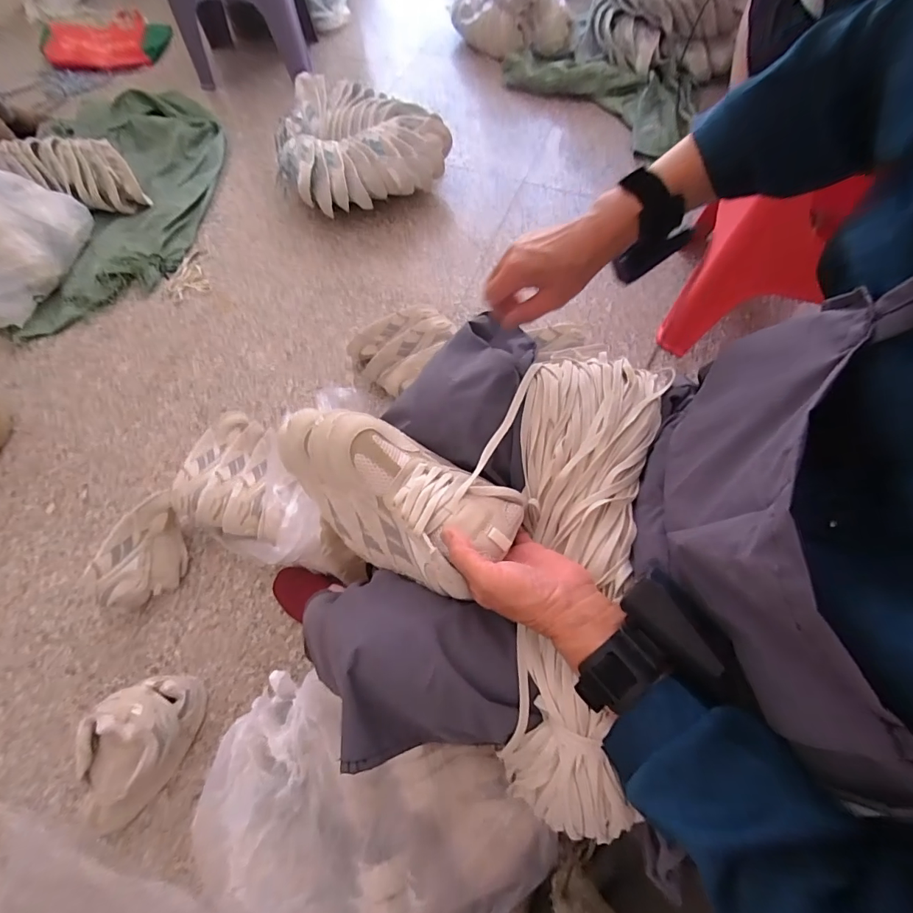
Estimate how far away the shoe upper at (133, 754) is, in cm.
64.0
